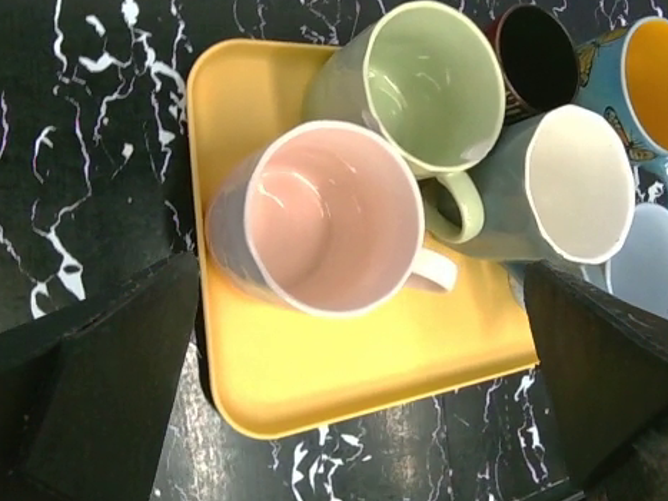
How far left/right must the TCP travel to sit in line with the butterfly mug @ (644, 80)?
=> 18.4 cm to the right
Compute the lateral displacement of the pink mug @ (316, 221) from the center of the fingertips.
=> 3.1 cm to the left
Would the gripper still be short of the pink mug @ (316, 221) after advancing 10 cm in the direction it points? Yes or no?
=> yes
Find the depth of the butterfly mug @ (644, 80).
=> 37.2 cm
Is the yellow tray @ (291, 371) sitting left or right of the fingertips?
=> left
